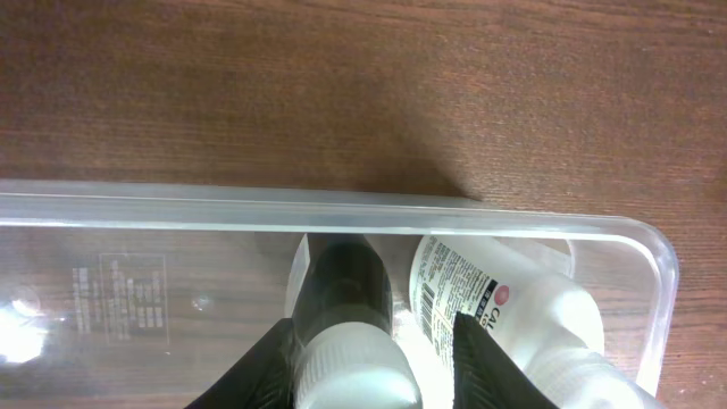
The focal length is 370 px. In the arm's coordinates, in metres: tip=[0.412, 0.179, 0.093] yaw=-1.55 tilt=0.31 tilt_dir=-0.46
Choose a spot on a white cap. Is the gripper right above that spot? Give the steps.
White cap: at (354, 374)
Where the gripper would land: (359, 338)
Offset right in the picture ≈ -0.004 m
Offset up in the picture ≈ 0.005 m, ignoring height (the point only appears below the landing spot because of the viewpoint)
Picture right, in the arm's axes = (cos(yaw), sin(yaw)) = (cos(-1.55), sin(-1.55)) = (0.021, -1.000)
Picture up, in the arm's axes = (-sin(yaw), cos(yaw)) = (1.000, 0.021)
Move = offset right × picture right + offset up × picture up = -0.004 × (0.021, -1.000) + 0.005 × (1.000, 0.021) = (0.005, 0.004) m
New position = tip + move = (0.412, 0.179) + (0.005, 0.004) = (0.417, 0.183) m
Distance to move = √(0.005² + 0.004²) = 0.006 m
Lined up (within 0.02 m)? 0.006 < 0.02, so yes
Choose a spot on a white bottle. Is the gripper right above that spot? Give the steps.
White bottle: at (475, 278)
Where the gripper would land: (359, 338)
Offset right in the picture ≈ 0.048 m
Offset up in the picture ≈ 0.001 m
Picture right, in the arm's axes = (cos(yaw), sin(yaw)) = (cos(-1.55), sin(-1.55)) = (0.021, -1.000)
Picture up, in the arm's axes = (-sin(yaw), cos(yaw)) = (1.000, 0.021)
Move = offset right × picture right + offset up × picture up = 0.048 × (0.021, -1.000) + 0.001 × (1.000, 0.021) = (0.002, -0.048) m
New position = tip + move = (0.412, 0.179) + (0.002, -0.048) = (0.414, 0.131) m
Distance to move = √(0.002² + (-0.048)²) = 0.048 m
Lined up (within 0.02 m)? 0.048 ≥ 0.02, so no
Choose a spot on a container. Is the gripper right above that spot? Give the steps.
Container: at (144, 266)
Where the gripper would land: (359, 338)
Offset right in the picture ≈ -0.094 m
Offset up in the picture ≈ -0.012 m, ignoring height (the point only appears above the landing spot because of the viewpoint)
Picture right, in the arm's axes = (cos(yaw), sin(yaw)) = (cos(-1.55), sin(-1.55)) = (0.021, -1.000)
Picture up, in the arm's axes = (-sin(yaw), cos(yaw)) = (1.000, 0.021)
Move = offset right × picture right + offset up × picture up = -0.094 × (0.021, -1.000) + (-0.012) × (1.000, 0.021) = (-0.014, 0.094) m
New position = tip + move = (0.412, 0.179) + (-0.014, 0.094) = (0.398, 0.273) m
Distance to move = √((-0.014)² + 0.094²) = 0.095 m
Lined up (within 0.02 m)? 0.095 ≥ 0.02, so no
